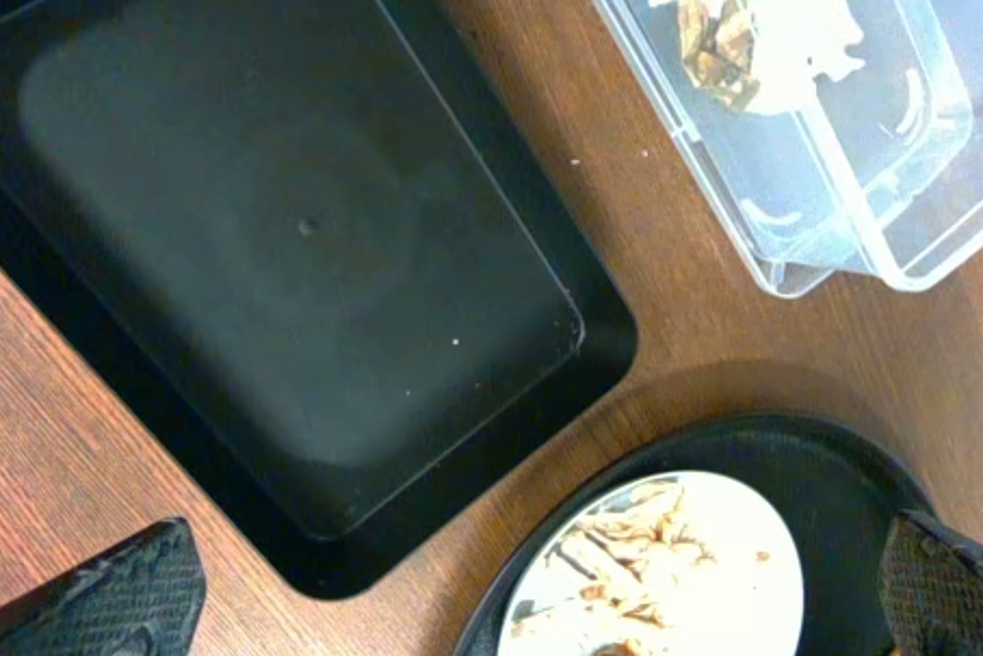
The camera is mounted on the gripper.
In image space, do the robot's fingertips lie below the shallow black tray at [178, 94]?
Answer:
yes
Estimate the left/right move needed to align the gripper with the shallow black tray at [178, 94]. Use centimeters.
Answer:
14.8 centimeters left
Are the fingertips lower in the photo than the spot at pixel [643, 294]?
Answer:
yes
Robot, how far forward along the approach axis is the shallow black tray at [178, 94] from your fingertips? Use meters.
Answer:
0.217 meters
